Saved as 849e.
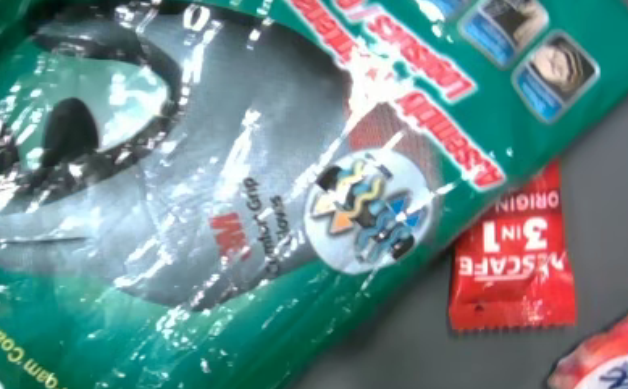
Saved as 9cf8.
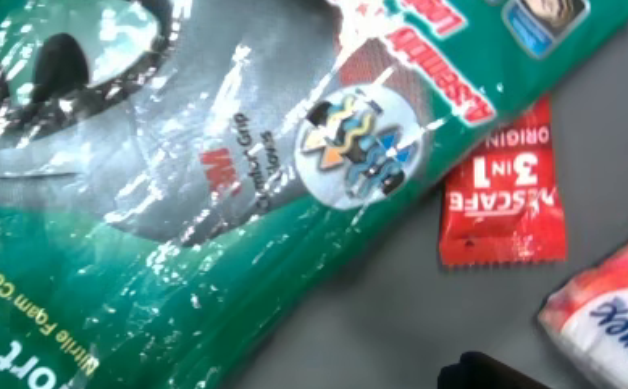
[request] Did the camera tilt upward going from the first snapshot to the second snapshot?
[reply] No
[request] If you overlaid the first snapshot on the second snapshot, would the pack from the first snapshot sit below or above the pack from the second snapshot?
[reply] Below
